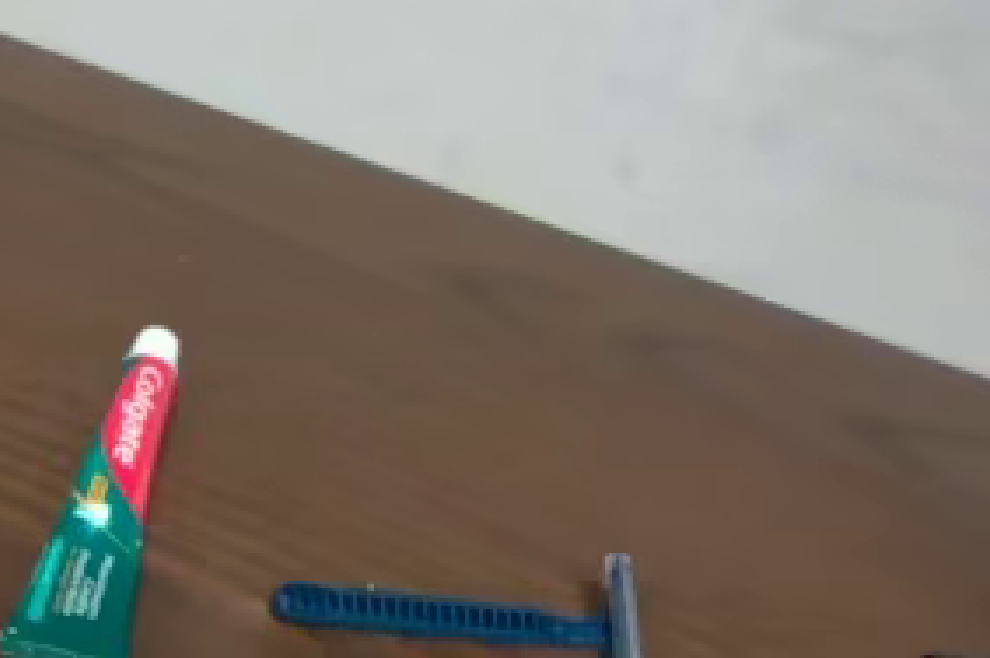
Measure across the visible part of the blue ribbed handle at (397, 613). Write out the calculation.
True size ≈ 10.5 cm
Edges: (274, 600), (608, 637)
Size in the image = √((608 - 274)² + (637 - 600)²) = 336 px
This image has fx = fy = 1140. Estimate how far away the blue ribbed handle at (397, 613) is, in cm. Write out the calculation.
Depth = focal length × true size / size in the image = 1140 × 10.5 / 336 = 35.6 cm
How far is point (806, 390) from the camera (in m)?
0.538
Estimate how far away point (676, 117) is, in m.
0.578
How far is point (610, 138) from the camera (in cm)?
59.1
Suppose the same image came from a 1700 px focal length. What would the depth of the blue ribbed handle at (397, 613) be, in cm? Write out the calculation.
Depth = focal length × true size / size in the image = 1700 × 10.5 / 336 = 53.1 cm
